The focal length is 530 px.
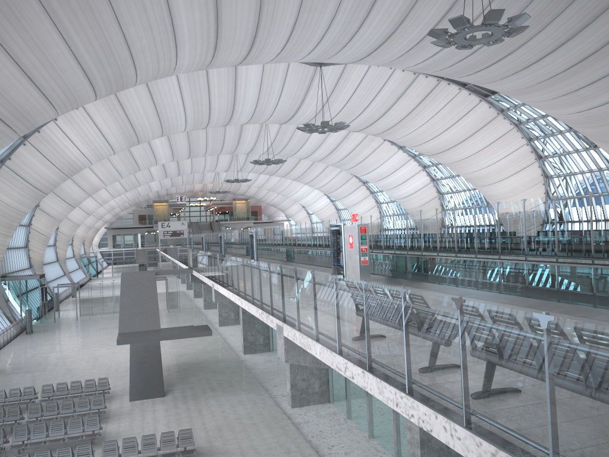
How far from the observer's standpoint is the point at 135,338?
20.2m

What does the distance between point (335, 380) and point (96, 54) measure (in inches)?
667

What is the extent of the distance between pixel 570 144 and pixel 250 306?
134 feet

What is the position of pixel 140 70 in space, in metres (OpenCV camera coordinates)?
(-8.00, -7.71, 25.75)

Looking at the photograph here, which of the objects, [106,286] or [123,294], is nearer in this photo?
[123,294]

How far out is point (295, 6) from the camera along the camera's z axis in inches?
968

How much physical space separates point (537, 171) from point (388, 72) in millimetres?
18699

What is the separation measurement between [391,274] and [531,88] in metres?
24.6

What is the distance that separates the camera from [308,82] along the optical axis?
4174cm

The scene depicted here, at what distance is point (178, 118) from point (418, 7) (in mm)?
22403

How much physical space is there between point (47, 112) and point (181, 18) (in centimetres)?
798

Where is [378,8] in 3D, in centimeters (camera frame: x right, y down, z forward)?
(365, -1085, 2596)

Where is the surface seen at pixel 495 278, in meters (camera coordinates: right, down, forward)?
(4.07, 1.06, 11.26)

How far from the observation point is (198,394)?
22.3 meters

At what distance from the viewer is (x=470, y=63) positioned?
105ft

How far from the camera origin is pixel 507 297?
10.8 metres

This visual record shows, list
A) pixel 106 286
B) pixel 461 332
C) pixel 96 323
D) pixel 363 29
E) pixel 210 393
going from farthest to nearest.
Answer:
pixel 106 286 → pixel 96 323 → pixel 363 29 → pixel 210 393 → pixel 461 332

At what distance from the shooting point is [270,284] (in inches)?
420

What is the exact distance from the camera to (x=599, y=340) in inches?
118

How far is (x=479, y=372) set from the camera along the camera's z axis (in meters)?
4.08

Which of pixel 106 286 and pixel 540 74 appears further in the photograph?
pixel 106 286

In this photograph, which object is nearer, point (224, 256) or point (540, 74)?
point (224, 256)

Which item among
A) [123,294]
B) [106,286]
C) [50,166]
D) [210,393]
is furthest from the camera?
[106,286]
